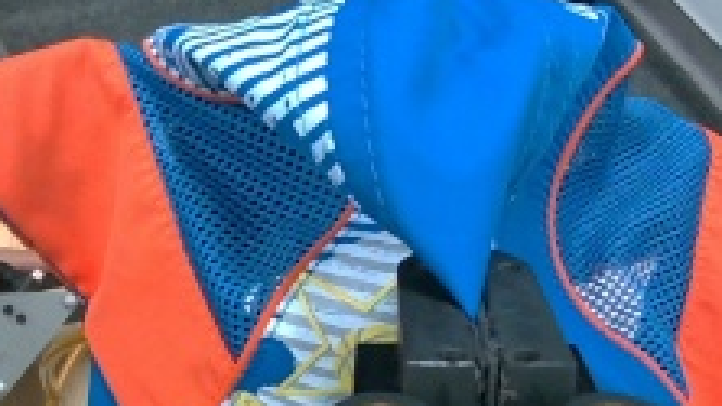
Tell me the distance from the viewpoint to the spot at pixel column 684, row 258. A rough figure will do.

14cm

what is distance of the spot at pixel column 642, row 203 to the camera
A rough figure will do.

14cm

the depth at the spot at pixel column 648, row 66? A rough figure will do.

161cm

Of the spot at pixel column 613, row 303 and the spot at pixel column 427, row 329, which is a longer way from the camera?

The spot at pixel column 613, row 303

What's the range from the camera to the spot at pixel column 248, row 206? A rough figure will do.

14cm

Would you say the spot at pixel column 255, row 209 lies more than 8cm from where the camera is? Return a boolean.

True

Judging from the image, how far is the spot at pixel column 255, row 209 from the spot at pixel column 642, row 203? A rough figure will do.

8cm

